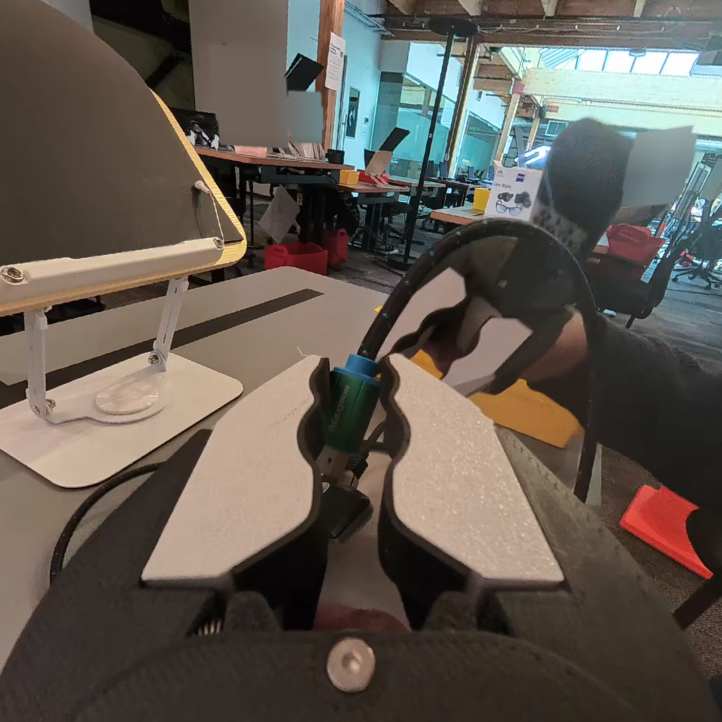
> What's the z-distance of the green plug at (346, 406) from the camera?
The distance from the camera to the green plug at (346, 406) is 13 cm.
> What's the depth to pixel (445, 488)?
The z-distance from the camera to pixel (445, 488) is 8 cm.
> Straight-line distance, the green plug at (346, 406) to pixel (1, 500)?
Pixel (1, 500) lies at a distance from the green plug at (346, 406) of about 35 cm.
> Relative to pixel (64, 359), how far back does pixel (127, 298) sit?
Along the optical axis, pixel (127, 298) is offset behind pixel (64, 359) by 199 cm.
